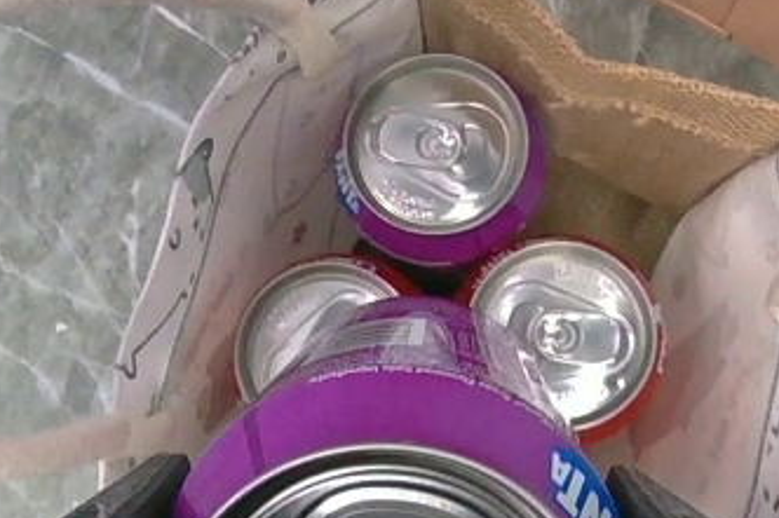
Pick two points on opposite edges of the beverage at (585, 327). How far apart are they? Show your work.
True size ≈ 5.6 cm
Opposite edges: (518, 245), (644, 397)
Apparent size = √((644 - 518)² + (397 - 245)²) = 197 px
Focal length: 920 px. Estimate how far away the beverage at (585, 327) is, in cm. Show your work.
Distance = focal length · true size / apparent size = 920 · 5.6 / 197 = 26.2 cm
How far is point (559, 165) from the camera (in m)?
0.38
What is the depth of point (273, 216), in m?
0.28
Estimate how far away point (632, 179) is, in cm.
32.3
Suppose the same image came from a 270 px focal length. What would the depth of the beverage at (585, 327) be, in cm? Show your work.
Distance = focal length · true size / apparent size = 270 · 5.6 / 197 = 7.7 cm
